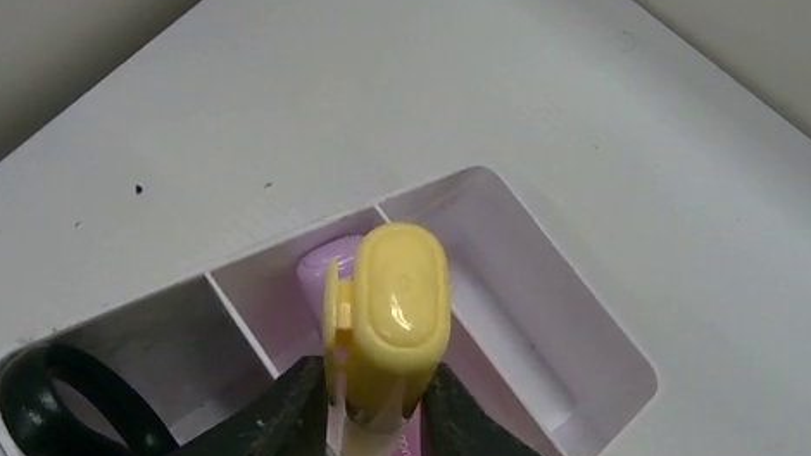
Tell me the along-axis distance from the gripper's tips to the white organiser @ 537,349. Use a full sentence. Measured along the approach axis, the fingertips are short of the white organiser @ 537,349 by 0.074 m.
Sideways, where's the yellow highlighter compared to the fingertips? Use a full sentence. The side-to-side move that centers the gripper on the yellow highlighter is 0.005 m to the right.
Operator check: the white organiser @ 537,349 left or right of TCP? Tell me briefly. The white organiser @ 537,349 is positioned to the gripper's right.
